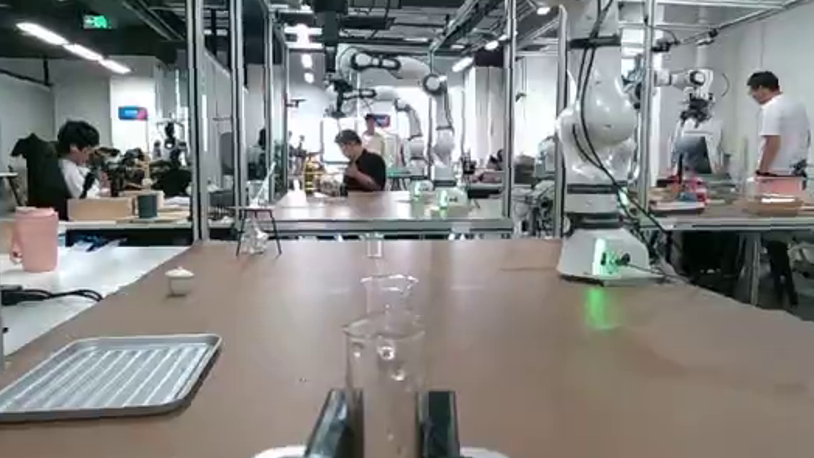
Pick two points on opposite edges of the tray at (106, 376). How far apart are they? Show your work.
Real span ≈ 20.9 cm
Edge pixels: (13, 382), (205, 372)
Apparent span = √((205 − 13)² + (382 − 372)²) = 192 px
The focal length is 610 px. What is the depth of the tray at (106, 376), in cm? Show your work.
Depth = focal length × real span ÷ apparent span = 610 × 20.9 ÷ 192 = 66.4 cm
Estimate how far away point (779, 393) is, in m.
0.67
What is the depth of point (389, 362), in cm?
14.0
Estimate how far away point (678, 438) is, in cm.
55.8
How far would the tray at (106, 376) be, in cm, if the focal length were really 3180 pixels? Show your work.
Depth = focal length × real span ÷ apparent span = 3180 × 20.9 ÷ 192 = 346.2 cm
